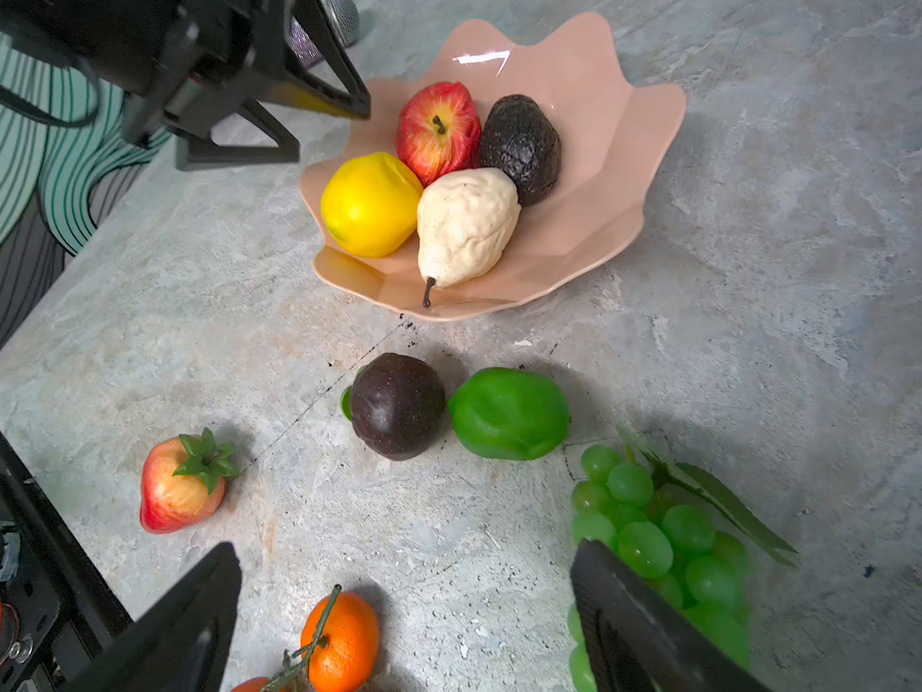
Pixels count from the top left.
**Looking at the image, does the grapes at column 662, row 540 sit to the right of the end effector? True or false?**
true

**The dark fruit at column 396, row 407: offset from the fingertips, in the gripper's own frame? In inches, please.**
0.1 inches to the left, 1.6 inches down, 4.5 inches forward

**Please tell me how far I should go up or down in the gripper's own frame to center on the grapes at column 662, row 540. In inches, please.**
1.7 inches down

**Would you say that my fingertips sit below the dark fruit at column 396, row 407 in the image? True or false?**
true

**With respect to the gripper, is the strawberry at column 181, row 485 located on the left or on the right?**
left

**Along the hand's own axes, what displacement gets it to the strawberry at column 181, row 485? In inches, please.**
5.7 inches to the left, 4.2 inches down, 5.0 inches forward

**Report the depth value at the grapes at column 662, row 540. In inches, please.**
5.9 inches

